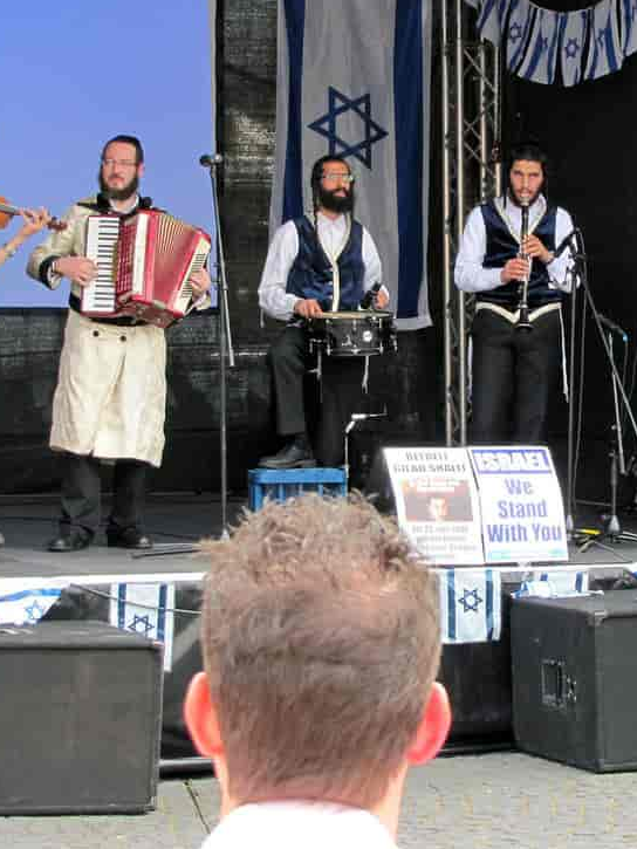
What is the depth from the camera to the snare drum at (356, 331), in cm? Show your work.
Opposite edges: (310, 335), (393, 333)
Physical span across the view ≈ 37.3 cm
Span in pixels = √((393 − 310)² + (335 − 333)²) = 83 px
Focal length ≈ 1930 px
Distance = focal length × physical span ÷ span in pixels = 1930 × 37.3 ÷ 83 = 867.3 cm
